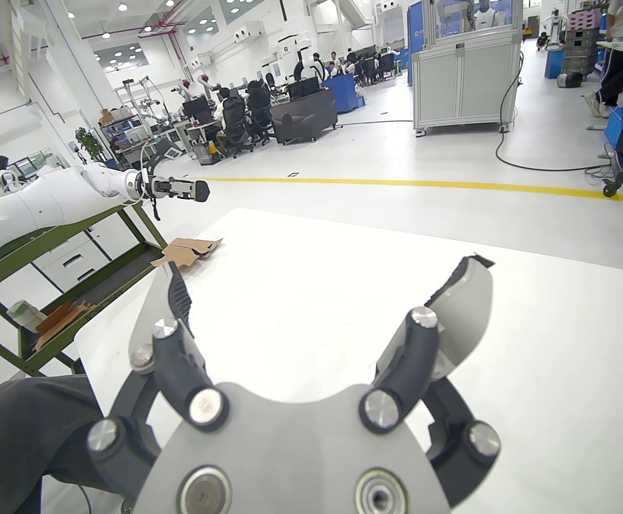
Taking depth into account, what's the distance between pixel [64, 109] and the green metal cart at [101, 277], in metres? Approximately 5.94 m.
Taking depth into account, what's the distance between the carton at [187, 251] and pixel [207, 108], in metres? Approximately 4.50 m.
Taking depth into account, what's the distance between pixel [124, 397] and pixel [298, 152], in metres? Approximately 3.97 m.
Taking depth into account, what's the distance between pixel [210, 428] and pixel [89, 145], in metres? Approximately 6.41 m.
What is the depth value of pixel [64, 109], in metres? Somewhere near 4.40 m.
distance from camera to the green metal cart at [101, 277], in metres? The camera is 1.07 m from the green metal cart at [101, 277].
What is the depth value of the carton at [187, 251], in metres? Roughly 0.68 m.
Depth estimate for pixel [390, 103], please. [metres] 4.18 m from the camera.
